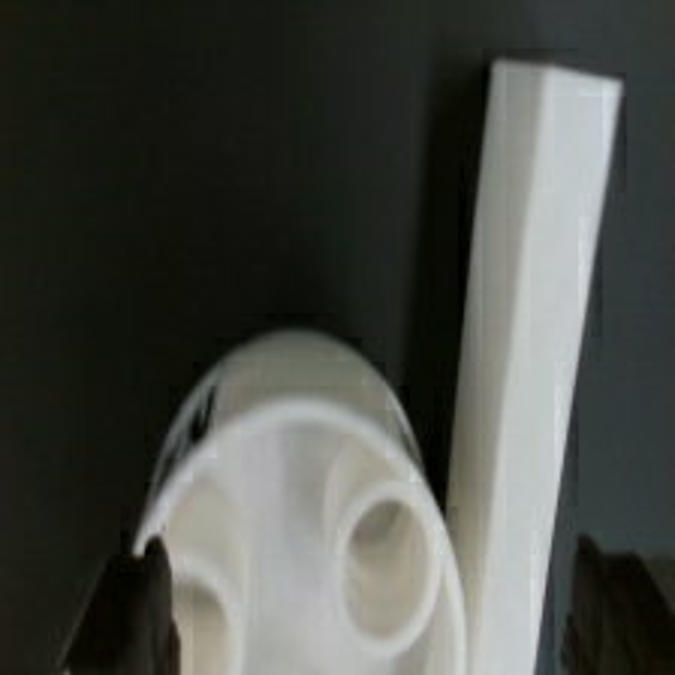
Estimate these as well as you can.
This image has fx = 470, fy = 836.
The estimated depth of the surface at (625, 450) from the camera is 6.9 inches.
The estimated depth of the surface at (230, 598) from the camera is 5.4 inches.
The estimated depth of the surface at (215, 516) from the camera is 5.6 inches.
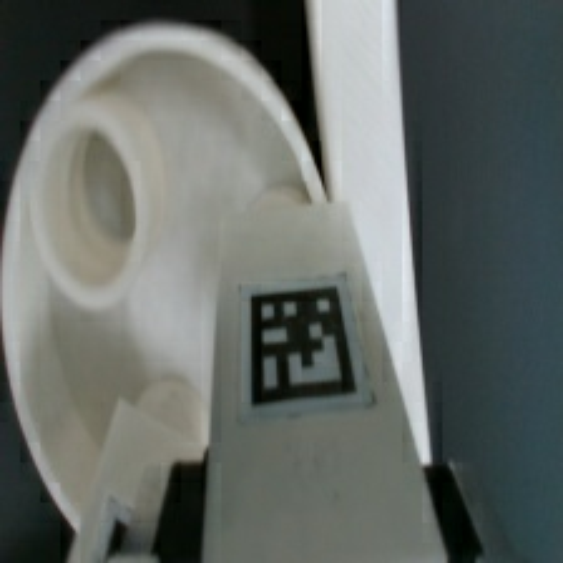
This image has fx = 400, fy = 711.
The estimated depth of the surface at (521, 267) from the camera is 5.9 inches.
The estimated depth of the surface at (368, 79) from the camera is 4.2 inches.
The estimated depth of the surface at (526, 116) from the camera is 5.5 inches.
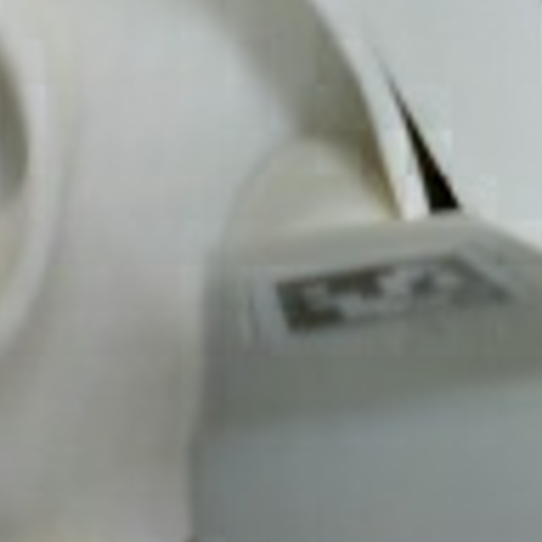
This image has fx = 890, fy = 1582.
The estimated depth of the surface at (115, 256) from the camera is 5.8 inches.
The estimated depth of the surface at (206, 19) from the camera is 5.5 inches.
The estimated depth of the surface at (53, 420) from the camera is 6.0 inches.
